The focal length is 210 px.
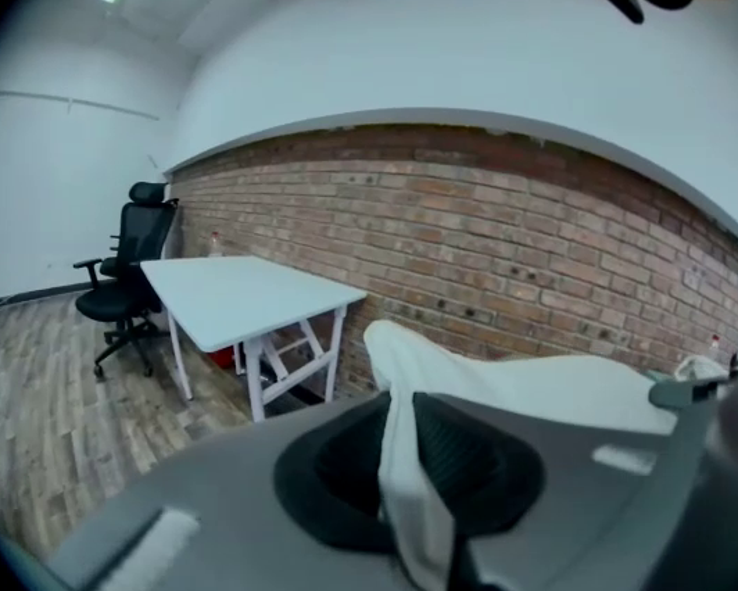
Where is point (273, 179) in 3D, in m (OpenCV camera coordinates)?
(-0.540, -0.633, 1.043)

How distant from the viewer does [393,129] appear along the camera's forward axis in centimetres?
70.9

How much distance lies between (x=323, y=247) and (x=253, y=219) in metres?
0.591

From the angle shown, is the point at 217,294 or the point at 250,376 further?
the point at 217,294

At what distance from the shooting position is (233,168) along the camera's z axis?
1230mm

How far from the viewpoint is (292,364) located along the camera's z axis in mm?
1171

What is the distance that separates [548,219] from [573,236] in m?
0.105

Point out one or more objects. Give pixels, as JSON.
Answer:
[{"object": "white fabric", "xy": [416, 500]}]

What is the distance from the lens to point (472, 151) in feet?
1.945

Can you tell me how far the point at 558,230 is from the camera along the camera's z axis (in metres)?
0.505

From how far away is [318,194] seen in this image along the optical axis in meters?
0.914

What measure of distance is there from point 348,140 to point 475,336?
973mm

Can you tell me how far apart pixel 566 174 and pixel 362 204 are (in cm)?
77.2

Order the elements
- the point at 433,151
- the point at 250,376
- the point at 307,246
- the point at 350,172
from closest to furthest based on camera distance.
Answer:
the point at 250,376 < the point at 433,151 < the point at 350,172 < the point at 307,246

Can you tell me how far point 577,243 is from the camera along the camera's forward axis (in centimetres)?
47.8

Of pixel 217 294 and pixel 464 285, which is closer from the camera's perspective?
pixel 217 294

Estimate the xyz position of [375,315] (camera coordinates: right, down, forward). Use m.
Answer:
(0.025, 0.083, 0.865)

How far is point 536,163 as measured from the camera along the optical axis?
498 millimetres
